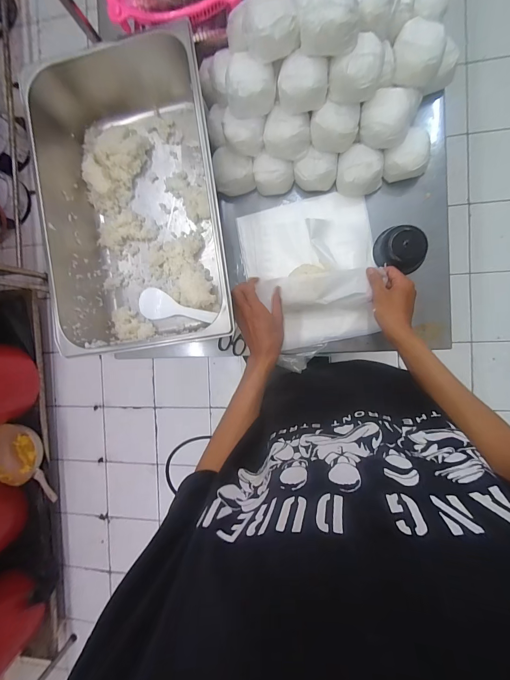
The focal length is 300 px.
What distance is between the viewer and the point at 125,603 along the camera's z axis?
23.4cm

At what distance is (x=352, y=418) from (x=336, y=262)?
0.336 meters

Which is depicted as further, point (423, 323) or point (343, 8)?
point (423, 323)

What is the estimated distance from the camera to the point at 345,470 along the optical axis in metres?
0.275

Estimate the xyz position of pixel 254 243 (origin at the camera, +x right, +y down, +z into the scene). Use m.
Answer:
(-0.002, -0.197, 0.622)

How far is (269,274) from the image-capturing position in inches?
24.66

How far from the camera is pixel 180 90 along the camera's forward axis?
0.616 m

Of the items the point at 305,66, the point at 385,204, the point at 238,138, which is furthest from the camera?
the point at 385,204

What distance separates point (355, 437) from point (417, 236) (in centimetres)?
41.3

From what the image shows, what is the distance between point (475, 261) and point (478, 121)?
0.626 m

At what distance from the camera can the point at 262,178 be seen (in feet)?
1.937

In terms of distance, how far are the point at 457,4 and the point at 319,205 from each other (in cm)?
159.4

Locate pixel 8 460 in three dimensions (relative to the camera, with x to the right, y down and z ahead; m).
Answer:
(-1.259, 0.616, 1.555)

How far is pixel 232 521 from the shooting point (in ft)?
0.895

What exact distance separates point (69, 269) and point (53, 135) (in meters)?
0.263

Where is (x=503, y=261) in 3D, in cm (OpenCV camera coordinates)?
(107.1, -34.1, 131.6)

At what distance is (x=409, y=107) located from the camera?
50.7cm

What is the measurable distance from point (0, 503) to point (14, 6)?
99.94 inches

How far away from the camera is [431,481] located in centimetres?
24.6

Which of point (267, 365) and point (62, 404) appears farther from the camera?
point (62, 404)

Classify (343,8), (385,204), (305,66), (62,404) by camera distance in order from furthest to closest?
(62,404), (385,204), (305,66), (343,8)

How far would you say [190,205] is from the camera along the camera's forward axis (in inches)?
24.97

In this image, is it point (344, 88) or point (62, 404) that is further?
point (62, 404)
